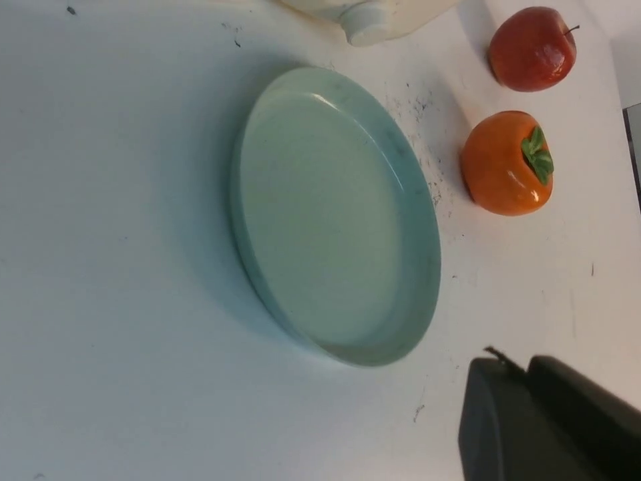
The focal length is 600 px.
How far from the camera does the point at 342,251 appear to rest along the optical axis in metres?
0.352

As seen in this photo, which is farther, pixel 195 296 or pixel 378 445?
pixel 378 445

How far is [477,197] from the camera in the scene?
1.627 ft

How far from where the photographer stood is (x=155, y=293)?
25.8cm

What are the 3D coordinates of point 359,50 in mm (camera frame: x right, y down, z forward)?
(27, -131, 422)

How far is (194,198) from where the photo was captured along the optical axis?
0.285 meters

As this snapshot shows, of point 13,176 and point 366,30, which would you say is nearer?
point 13,176

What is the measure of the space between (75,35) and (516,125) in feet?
1.108

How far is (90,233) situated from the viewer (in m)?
0.241

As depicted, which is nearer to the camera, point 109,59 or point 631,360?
point 109,59

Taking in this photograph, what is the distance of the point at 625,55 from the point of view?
0.988 meters

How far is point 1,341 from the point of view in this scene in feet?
0.675

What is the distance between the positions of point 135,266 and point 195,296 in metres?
0.033

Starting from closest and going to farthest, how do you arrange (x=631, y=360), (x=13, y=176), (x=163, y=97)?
(x=13, y=176)
(x=163, y=97)
(x=631, y=360)

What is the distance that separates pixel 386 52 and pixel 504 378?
0.381 metres

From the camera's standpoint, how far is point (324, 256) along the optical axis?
338mm

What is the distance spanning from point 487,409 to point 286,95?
264 millimetres

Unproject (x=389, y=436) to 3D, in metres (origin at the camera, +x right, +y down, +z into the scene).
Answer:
(0.040, 0.115, 0.356)

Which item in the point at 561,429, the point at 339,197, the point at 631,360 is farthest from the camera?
the point at 631,360

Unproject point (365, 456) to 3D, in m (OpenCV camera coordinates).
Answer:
(0.025, 0.120, 0.336)

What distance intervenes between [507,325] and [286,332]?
25.7 cm

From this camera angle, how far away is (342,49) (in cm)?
40.6

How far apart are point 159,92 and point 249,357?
0.438 ft
